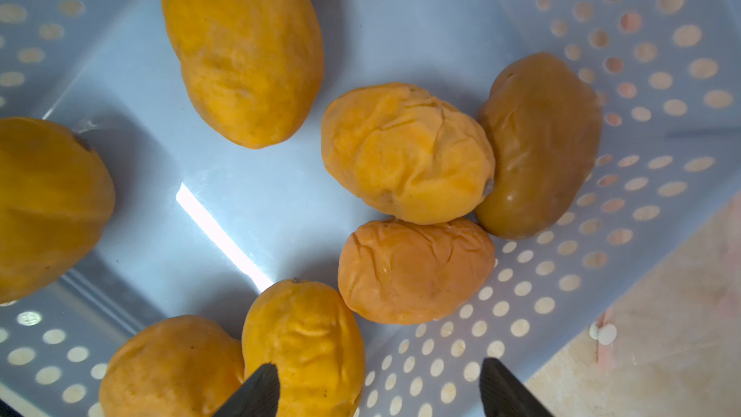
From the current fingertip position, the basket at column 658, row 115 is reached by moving 12.9cm to the right, 7.3cm up and 7.3cm forward.
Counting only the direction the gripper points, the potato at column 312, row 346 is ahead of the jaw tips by 3.2cm.
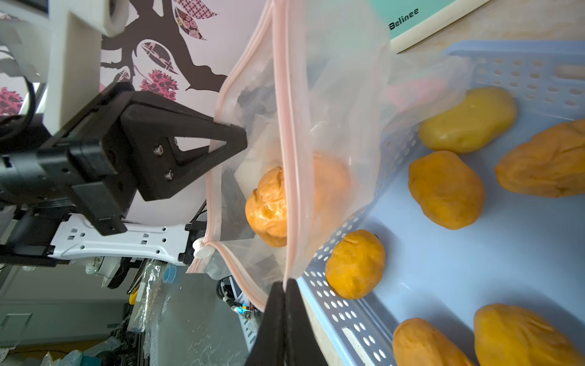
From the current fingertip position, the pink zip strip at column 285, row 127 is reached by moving 0.1cm to the left, 6.6cm up and 2.5cm forward.
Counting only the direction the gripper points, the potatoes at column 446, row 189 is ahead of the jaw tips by 12.9cm.
